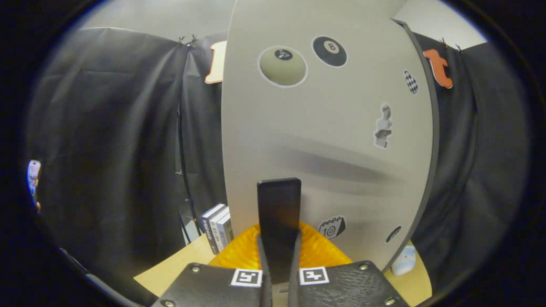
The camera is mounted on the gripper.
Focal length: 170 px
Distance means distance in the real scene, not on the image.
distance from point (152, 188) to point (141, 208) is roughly 5.5 inches
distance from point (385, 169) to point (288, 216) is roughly 4.6 inches
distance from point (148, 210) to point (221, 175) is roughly 18.7 inches
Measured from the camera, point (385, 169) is 5.9 inches away.
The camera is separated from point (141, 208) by 25.4 inches.
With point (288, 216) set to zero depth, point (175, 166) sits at 28.5 inches.
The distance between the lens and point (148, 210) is 26.8 inches.
